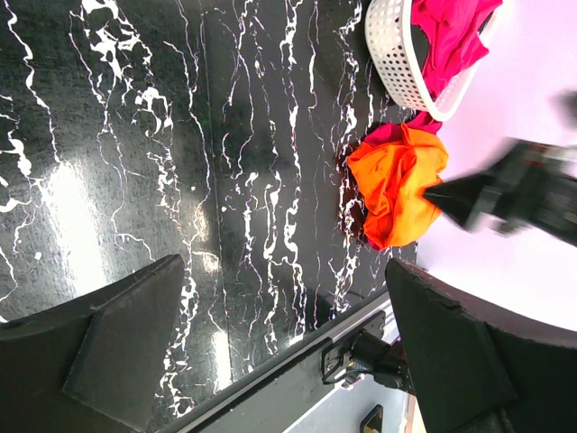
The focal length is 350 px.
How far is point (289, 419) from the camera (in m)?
0.607
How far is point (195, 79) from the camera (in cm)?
36.1
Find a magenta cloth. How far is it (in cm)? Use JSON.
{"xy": [449, 23], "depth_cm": 51.7}
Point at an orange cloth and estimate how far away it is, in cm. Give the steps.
Pixel: (393, 171)
Edge pixels: (393, 141), (417, 238)
Apparent size = √((417 - 393)² + (238 - 141)²) = 100 px
Physical size ≈ 17.9 cm
Distance = focal length · physical size / apparent size = 350 · 17.9 / 100 = 62.6 cm
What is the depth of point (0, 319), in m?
0.291
